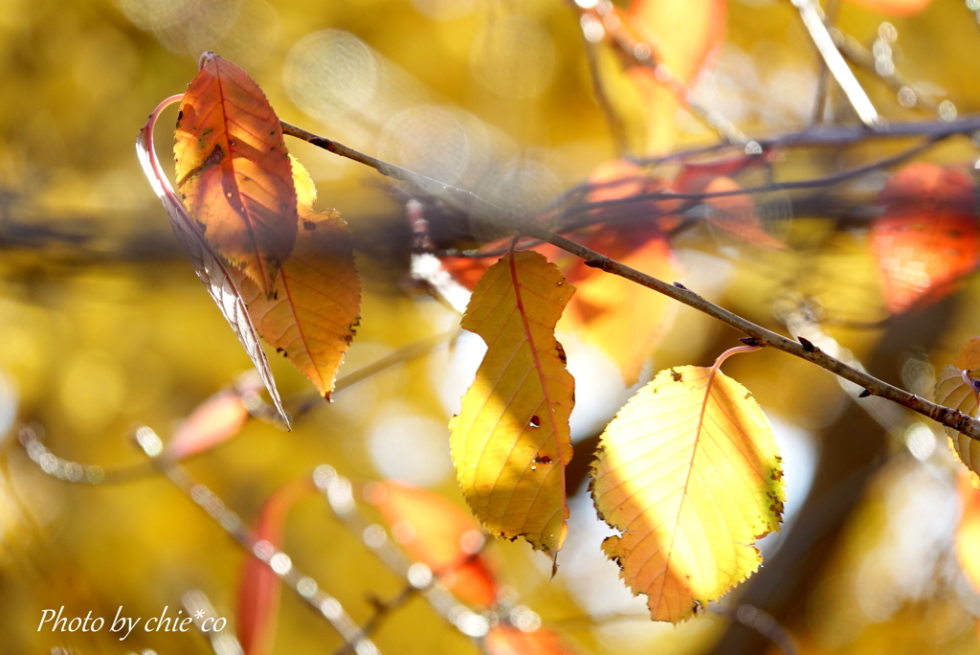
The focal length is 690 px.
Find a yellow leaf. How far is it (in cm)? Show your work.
Location: (518, 404)
Opposite edges: (515, 536), (518, 254)
Size in the image = √((518 - 515)² + (536 - 254)²) = 282 px
Actual size ≈ 8.1 cm
Distance from the camera = focal length × actual size / size in the image = 690 × 8.1 / 282 = 19.8 cm
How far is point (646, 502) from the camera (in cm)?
20.7
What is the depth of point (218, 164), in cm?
18.3
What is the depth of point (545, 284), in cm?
19.8
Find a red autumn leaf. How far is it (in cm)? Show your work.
Location: (207, 258)
Opposite edges: (142, 128), (286, 425)
Size in the image = √((286 - 142)² + (425 - 128)²) = 330 px
Actual size ≈ 8.3 cm
Distance from the camera = focal length × actual size / size in the image = 690 × 8.3 / 330 = 17.4 cm
